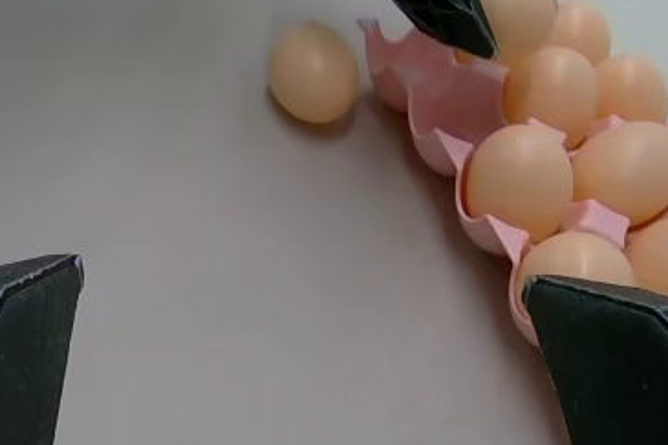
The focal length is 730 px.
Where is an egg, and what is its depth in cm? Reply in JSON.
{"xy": [313, 77], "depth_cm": 30.1}
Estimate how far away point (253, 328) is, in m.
0.247
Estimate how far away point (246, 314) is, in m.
0.250
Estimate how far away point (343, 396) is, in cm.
23.7
